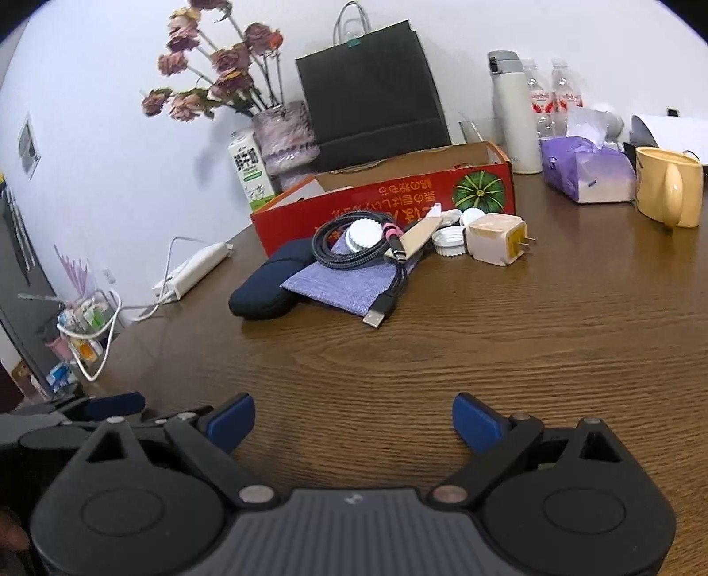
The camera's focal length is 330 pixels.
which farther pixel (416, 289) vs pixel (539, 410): pixel (416, 289)
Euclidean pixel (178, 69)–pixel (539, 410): 81.1 cm
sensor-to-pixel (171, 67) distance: 45.4 cm
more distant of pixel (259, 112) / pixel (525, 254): pixel (259, 112)
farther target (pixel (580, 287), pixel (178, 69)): pixel (178, 69)
